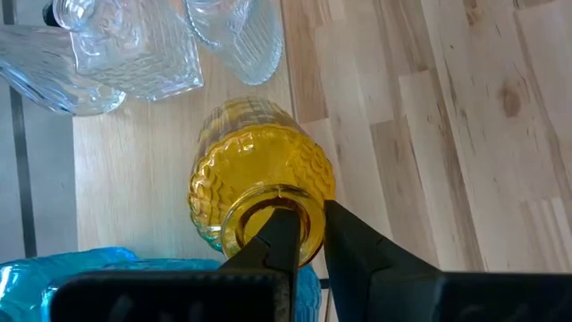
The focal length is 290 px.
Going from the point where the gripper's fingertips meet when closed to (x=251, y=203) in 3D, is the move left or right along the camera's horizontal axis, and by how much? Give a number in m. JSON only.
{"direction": "left", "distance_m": 0.022}

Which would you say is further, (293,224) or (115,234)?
(115,234)

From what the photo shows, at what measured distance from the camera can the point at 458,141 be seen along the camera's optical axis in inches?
12.79

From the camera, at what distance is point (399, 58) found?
1.127 feet

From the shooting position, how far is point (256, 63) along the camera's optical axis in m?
0.204

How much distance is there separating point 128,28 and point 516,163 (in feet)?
1.241

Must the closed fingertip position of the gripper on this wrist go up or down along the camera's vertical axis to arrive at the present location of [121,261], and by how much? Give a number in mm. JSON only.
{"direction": "down", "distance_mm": 54}

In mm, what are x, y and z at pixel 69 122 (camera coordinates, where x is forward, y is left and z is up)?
(1454, 1109, 205)

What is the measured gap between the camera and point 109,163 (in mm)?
242

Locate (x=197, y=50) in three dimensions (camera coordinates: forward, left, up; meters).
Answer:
(0.231, 0.072, 0.091)

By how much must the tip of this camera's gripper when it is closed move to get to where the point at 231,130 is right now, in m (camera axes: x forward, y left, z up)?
(0.003, 0.032, 0.032)

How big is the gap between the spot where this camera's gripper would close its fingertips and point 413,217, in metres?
0.260

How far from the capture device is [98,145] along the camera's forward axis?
9.66 inches

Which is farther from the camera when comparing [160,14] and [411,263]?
[160,14]

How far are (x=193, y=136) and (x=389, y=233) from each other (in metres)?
0.241

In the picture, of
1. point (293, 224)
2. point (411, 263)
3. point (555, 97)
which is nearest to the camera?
point (411, 263)

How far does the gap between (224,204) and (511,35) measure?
1.256 feet

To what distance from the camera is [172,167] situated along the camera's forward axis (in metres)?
0.231

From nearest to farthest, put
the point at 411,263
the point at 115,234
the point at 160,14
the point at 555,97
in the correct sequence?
1. the point at 411,263
2. the point at 160,14
3. the point at 115,234
4. the point at 555,97

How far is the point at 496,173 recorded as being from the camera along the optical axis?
31.5cm

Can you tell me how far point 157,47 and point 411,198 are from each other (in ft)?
0.957

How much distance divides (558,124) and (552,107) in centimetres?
1.9

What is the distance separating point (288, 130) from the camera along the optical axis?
11.1 centimetres

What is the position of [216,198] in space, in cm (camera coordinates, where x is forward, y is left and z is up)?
(10.6, 2.6, -1.3)

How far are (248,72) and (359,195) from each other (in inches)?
8.08

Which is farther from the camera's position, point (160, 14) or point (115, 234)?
point (115, 234)

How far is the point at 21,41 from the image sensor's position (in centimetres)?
17.1
